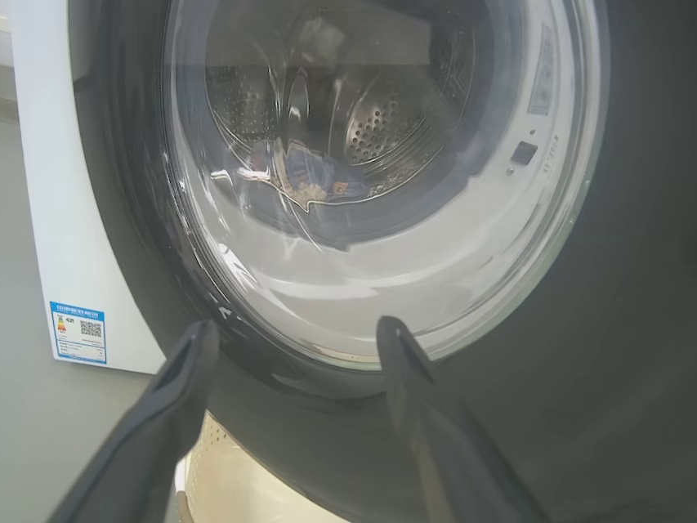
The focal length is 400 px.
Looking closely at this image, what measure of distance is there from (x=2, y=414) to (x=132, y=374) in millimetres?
153

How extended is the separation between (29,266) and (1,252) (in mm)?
64

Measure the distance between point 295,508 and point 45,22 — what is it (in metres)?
0.565

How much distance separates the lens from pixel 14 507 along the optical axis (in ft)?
1.218

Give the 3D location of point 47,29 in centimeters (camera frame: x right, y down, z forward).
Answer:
(-24.3, -18.9, 29.1)

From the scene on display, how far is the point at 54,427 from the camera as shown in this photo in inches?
17.47

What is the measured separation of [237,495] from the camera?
46.9 cm

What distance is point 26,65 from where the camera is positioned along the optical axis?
0.304 m

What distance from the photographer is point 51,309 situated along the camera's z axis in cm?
44.0

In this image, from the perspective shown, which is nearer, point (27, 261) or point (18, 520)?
point (18, 520)

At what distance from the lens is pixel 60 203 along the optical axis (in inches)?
14.39

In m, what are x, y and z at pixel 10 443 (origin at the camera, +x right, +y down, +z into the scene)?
(-0.386, 0.210, 0.412)

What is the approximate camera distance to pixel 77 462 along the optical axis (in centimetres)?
42.4

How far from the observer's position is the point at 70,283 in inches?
16.55

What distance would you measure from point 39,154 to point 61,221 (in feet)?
0.229

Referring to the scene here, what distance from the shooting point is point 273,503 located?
1.571ft

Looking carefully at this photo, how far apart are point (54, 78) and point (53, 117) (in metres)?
0.034

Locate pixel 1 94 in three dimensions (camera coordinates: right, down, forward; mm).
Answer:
(-811, -394, 833)

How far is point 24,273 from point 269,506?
0.516 meters
